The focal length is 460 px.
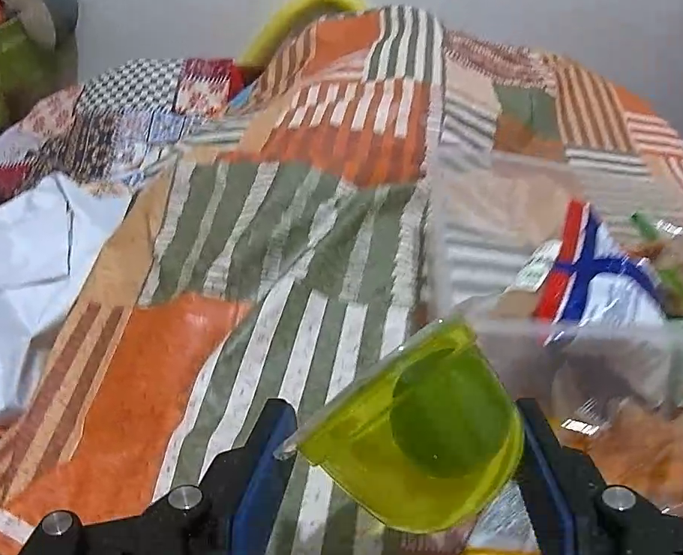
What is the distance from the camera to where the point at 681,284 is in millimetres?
219

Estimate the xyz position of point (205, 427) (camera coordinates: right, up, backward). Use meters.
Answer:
(-0.065, -0.068, -0.201)

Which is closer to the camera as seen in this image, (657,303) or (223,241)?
(657,303)

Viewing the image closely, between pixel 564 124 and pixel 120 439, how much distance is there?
25.46 inches

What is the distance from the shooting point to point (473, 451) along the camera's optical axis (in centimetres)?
8.0

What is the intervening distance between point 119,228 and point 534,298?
12.32 inches

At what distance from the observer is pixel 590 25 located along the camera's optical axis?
128.8 cm

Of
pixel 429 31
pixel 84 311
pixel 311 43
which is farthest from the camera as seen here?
pixel 311 43

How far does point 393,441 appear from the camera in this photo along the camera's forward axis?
81 millimetres

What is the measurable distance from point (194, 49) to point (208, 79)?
0.674m

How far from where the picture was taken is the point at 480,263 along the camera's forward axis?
0.300 meters

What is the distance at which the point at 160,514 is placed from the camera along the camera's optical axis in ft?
0.227

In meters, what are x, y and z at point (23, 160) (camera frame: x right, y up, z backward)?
(-0.595, 0.214, -0.685)

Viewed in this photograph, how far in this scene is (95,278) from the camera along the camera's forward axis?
12.72 inches

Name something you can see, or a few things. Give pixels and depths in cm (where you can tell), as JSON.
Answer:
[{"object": "small green jelly cup", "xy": [419, 445], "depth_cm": 8.1}, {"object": "clear plastic bin", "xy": [629, 343]}, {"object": "patchwork bedspread", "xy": [329, 272], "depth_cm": 27.6}]

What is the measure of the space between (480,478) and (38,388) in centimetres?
29.5

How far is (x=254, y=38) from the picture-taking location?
135.3 cm

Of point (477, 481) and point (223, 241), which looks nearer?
point (477, 481)
